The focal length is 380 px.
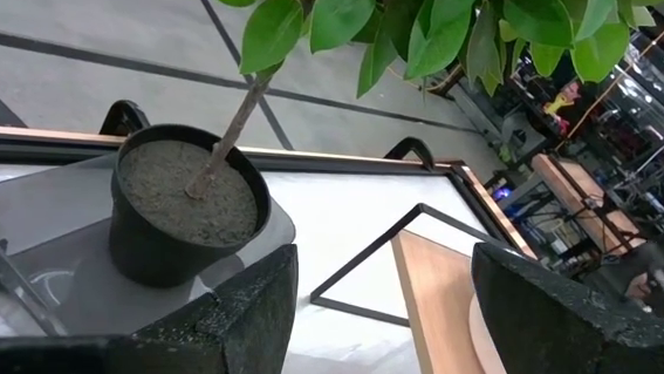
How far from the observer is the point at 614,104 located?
3.239 meters

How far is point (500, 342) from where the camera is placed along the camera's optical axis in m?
0.086

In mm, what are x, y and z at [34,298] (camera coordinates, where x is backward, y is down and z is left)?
(-221, 63, 169)

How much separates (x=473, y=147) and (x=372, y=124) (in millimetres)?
1364

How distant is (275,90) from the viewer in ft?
7.451

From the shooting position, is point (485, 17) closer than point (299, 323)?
Yes

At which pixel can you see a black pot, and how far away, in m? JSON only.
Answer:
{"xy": [190, 215], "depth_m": 0.292}

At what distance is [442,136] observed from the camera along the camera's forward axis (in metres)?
3.305

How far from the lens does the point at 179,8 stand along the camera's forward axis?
2.275 meters

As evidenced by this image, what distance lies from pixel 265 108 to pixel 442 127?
1961 mm

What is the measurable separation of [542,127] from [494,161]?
54.3 cm

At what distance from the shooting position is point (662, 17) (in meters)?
3.191

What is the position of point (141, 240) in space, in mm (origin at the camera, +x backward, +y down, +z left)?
(-275, 38, 135)

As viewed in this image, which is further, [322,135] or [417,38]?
[322,135]

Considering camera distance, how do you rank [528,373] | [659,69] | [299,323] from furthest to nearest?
[659,69]
[299,323]
[528,373]

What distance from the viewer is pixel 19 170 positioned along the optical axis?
1.092 ft

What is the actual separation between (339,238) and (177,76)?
1655mm

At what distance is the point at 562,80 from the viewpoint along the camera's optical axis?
3.291 metres
